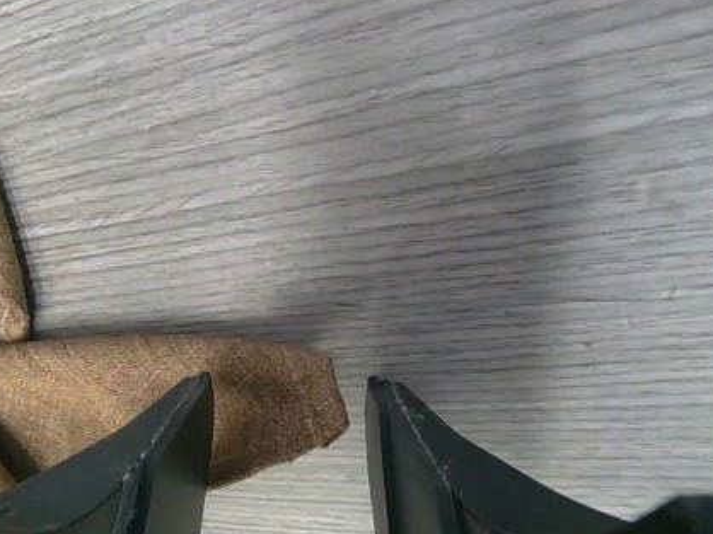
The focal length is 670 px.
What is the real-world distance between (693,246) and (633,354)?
0.075ft

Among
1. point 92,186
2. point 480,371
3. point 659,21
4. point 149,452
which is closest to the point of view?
point 149,452

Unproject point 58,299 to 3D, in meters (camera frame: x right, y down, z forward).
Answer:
(-0.082, 0.009, 0.177)

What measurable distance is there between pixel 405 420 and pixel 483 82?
0.209ft

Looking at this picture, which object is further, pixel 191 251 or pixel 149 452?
pixel 191 251

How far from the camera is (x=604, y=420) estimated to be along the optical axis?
0.449 ft

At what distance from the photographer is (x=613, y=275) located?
130mm

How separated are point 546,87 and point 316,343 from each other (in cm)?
7.2

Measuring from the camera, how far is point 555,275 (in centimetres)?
13.3

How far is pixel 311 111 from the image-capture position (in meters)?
0.140

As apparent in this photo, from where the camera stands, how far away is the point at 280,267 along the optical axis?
15.2 centimetres

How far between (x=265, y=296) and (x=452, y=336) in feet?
0.145

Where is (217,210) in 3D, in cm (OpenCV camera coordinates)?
(-3.2, -1.3, 15.3)

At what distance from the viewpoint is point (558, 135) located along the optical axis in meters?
0.127

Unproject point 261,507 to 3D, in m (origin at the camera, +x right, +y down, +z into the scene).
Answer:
(-0.025, 0.064, 0.172)

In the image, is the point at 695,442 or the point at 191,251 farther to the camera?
the point at 191,251

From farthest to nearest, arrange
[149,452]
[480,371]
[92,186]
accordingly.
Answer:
[92,186], [480,371], [149,452]

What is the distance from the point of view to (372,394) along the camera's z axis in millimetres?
141

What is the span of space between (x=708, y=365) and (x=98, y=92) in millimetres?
142

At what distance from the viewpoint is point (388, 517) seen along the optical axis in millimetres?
126

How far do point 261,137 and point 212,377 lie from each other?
5.6cm

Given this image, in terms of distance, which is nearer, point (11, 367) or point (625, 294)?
point (625, 294)

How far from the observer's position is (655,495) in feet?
0.451
